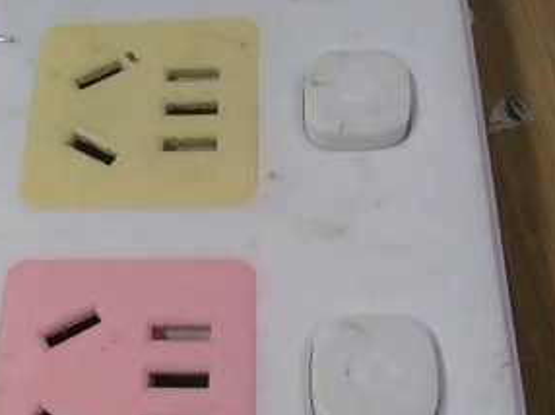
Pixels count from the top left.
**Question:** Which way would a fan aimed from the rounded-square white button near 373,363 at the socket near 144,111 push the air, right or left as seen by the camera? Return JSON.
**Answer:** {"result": "left"}

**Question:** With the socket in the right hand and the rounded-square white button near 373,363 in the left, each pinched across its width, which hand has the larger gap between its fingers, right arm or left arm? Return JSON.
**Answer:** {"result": "right arm"}

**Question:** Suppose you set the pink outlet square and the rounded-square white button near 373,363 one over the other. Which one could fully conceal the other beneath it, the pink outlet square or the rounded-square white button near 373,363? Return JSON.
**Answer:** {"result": "the pink outlet square"}

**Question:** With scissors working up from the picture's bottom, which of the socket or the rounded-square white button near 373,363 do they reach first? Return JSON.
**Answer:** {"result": "the rounded-square white button"}

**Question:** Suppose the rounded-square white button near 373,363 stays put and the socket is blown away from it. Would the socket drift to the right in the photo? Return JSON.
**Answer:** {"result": "no"}

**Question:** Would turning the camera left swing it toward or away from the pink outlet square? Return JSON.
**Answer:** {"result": "toward"}

